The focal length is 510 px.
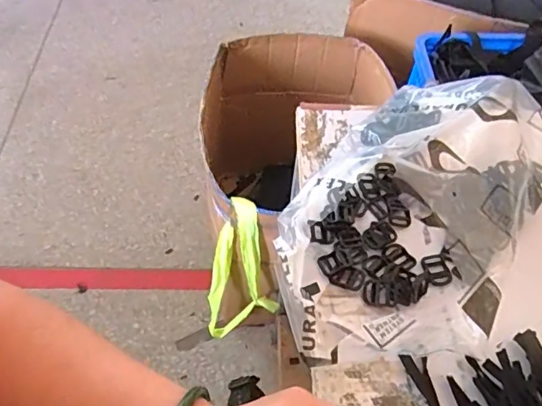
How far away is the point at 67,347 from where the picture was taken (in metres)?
0.34

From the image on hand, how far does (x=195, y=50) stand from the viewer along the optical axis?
1.85 metres

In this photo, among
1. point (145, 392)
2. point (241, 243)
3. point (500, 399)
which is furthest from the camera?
point (241, 243)

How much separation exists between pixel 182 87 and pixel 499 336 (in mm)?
1461

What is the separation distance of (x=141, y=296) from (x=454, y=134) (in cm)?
93.8

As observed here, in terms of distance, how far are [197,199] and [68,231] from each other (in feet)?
1.17

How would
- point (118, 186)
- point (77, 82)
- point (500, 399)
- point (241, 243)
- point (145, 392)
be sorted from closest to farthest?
point (145, 392)
point (500, 399)
point (241, 243)
point (118, 186)
point (77, 82)

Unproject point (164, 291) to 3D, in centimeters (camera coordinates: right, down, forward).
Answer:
(-27.2, 22.6, 130.6)

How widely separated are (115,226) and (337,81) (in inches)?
28.37

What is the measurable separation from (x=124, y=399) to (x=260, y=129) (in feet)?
3.67

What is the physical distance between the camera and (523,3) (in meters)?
1.34

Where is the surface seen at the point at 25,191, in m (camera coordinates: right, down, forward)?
(-0.695, -0.032, 1.462)

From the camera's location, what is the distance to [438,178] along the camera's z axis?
0.62m

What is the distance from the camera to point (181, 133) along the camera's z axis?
1630 mm

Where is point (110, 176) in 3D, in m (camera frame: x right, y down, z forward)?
(-0.479, -0.080, 1.530)

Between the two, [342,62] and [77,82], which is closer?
[342,62]

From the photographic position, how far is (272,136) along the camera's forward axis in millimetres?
1414

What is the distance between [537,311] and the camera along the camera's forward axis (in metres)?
0.53

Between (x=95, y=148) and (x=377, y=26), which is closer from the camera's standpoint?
(x=377, y=26)

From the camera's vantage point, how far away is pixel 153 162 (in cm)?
156.2

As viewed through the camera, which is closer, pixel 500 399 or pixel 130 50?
pixel 500 399

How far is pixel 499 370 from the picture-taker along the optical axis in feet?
1.53

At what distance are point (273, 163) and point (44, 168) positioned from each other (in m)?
0.67
